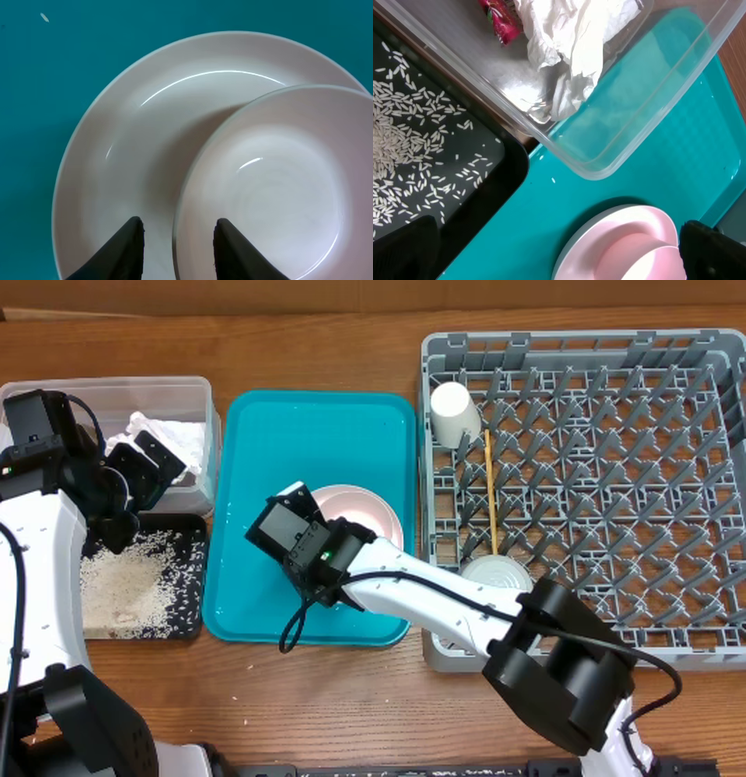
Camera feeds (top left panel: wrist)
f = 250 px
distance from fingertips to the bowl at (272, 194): 0.073 metres
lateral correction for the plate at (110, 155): left
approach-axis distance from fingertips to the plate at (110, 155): 0.049 metres
